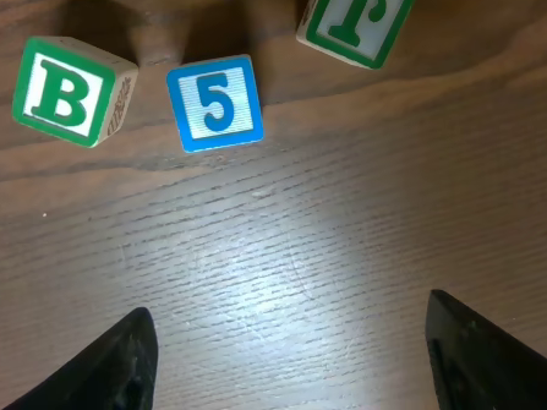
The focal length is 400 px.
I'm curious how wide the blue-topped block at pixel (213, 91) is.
3.0 centimeters

